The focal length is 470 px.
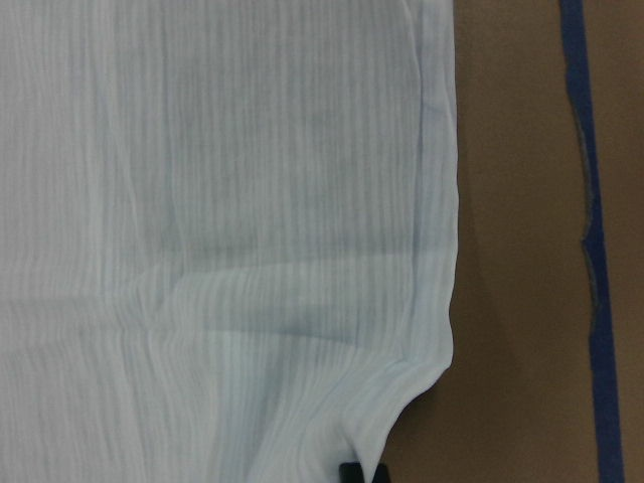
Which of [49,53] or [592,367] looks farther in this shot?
[49,53]

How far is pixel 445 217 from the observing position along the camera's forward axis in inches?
7.88

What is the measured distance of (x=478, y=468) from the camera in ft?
0.650

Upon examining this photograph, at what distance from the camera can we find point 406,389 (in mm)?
188

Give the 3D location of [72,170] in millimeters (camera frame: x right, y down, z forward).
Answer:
(-119, -33, 221)

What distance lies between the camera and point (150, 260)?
0.216 meters

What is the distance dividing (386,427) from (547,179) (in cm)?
12.1

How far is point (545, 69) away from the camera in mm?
198

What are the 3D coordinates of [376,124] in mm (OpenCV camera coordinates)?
(24, -51, 206)

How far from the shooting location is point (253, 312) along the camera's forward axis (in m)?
0.206

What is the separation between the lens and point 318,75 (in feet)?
0.688

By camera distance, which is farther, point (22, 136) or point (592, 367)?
point (22, 136)

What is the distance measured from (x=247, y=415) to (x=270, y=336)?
3.6 centimetres

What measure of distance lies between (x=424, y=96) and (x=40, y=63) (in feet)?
0.602

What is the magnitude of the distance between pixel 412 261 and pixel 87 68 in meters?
0.177

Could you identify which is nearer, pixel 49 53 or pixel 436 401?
pixel 436 401

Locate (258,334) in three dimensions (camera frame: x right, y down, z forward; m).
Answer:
(-0.029, 0.042, 0.206)

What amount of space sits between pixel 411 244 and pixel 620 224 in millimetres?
86

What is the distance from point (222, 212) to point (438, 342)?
0.111 m

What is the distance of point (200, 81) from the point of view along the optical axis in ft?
0.700

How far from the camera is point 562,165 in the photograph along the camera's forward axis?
19.6 centimetres
